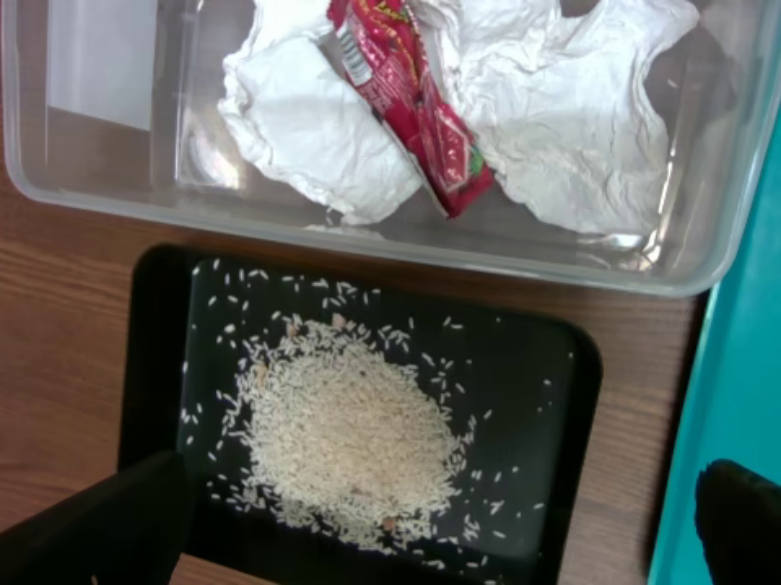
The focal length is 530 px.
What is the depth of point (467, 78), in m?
0.270
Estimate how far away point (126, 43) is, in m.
0.287
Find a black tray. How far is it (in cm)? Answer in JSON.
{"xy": [534, 436], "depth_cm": 30.6}
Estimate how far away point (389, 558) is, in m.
0.333
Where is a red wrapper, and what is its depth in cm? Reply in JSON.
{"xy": [440, 132], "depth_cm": 26.6}
